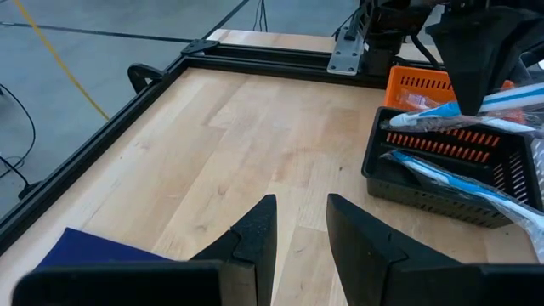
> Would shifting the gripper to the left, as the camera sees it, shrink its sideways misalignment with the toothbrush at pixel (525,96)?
no
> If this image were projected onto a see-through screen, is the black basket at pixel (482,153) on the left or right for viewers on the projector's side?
right
